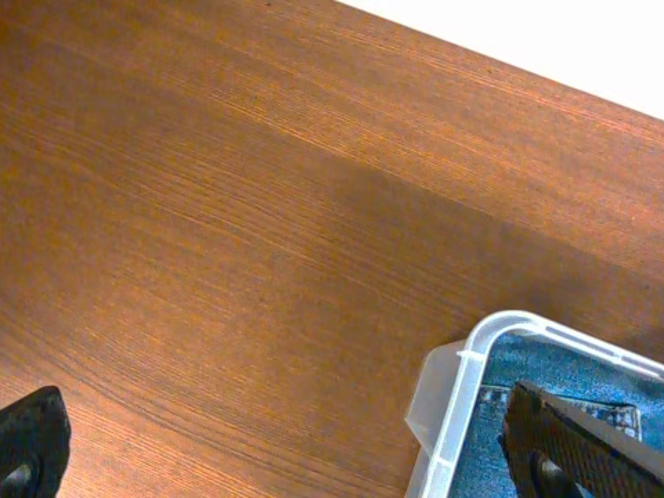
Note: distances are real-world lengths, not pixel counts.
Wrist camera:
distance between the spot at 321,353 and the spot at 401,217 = 13.6 centimeters
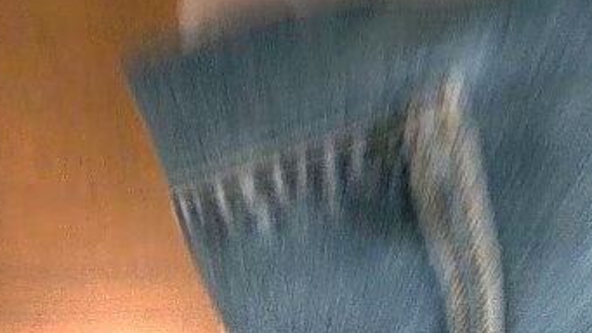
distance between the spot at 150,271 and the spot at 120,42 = 12.4 centimeters
